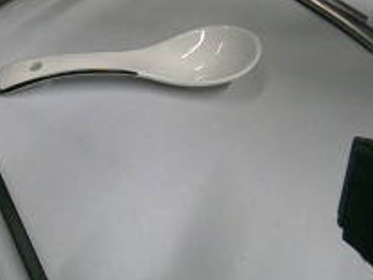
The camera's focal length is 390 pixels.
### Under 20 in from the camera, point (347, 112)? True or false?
true

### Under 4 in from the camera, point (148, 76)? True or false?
false

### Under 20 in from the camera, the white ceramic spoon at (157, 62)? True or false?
true

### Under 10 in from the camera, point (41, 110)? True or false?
true

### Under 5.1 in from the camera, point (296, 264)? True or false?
false

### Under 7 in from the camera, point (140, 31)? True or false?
false

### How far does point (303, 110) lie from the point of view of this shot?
8.8 in

